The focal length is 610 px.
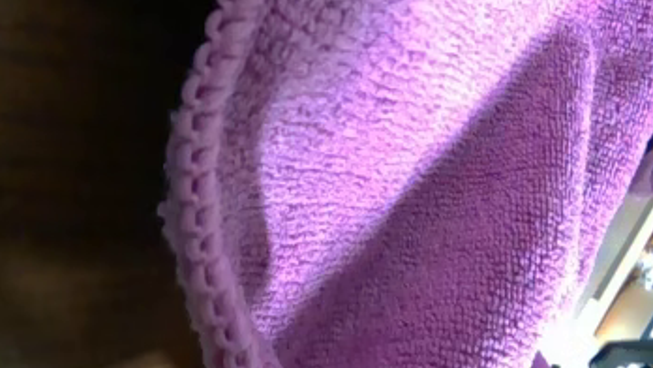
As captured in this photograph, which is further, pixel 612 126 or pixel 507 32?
pixel 612 126

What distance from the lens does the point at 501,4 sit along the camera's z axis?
4.96 inches

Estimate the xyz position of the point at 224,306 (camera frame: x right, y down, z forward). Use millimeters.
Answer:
(-12, 15, 72)

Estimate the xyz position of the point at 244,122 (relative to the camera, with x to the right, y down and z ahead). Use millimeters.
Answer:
(-11, -8, 78)

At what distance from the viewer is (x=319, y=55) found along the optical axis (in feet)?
0.274

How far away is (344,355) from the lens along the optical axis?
4.63 inches

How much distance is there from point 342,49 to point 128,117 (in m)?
0.034

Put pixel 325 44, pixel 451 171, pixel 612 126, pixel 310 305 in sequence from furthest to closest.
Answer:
pixel 612 126 > pixel 451 171 > pixel 310 305 > pixel 325 44

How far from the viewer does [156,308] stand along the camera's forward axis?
8.6 centimetres

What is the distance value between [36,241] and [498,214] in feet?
0.312

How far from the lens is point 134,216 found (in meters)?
0.073

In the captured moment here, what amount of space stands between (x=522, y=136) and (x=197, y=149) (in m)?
0.093

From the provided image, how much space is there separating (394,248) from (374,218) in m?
0.011

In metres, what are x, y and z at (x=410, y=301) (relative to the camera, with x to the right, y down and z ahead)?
(0.016, 0.023, 0.121)

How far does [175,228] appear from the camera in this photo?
2.82 inches

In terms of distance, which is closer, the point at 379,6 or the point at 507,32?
the point at 379,6

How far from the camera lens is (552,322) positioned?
128 millimetres

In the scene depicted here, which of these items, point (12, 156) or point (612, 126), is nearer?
point (12, 156)

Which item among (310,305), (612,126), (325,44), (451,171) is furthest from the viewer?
(612,126)

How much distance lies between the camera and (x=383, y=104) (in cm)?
10.3

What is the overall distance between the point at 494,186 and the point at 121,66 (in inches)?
3.68

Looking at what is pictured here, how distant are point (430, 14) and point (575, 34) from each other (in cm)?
6.8

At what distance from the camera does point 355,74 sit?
0.303ft
